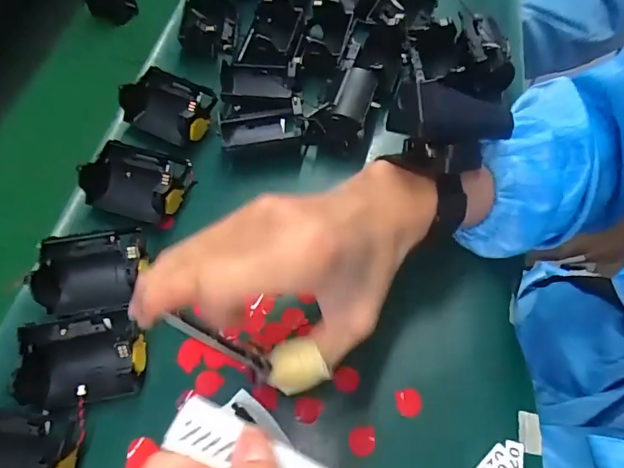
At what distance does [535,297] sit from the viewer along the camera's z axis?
0.51 m

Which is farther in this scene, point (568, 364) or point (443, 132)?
point (568, 364)

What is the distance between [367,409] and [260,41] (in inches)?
12.77

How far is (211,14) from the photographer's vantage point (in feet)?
1.63

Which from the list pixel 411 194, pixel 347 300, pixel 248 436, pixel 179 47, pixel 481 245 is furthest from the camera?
pixel 179 47

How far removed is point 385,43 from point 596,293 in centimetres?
33.2

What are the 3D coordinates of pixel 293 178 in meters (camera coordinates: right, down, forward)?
(-0.016, -0.049, 0.403)

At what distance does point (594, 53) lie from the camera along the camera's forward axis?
34.46 inches

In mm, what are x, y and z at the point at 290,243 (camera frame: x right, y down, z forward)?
(-9, 4, 203)

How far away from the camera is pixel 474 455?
0.27 m

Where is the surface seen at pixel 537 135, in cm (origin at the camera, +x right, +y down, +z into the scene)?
(14.1, -6.2, 28.8)

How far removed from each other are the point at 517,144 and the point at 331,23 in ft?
0.84

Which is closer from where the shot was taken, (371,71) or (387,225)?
(387,225)

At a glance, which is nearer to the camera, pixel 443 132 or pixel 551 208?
pixel 443 132

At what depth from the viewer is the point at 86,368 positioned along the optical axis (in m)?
0.29

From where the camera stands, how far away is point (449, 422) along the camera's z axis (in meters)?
0.28

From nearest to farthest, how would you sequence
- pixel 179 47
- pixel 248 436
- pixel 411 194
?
1. pixel 248 436
2. pixel 411 194
3. pixel 179 47

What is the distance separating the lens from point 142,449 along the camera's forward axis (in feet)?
0.91

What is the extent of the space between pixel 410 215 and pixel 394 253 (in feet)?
0.08

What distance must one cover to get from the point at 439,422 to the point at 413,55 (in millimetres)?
316

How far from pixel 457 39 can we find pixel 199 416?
1.335 feet

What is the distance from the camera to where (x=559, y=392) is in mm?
419

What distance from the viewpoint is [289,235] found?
0.21 meters
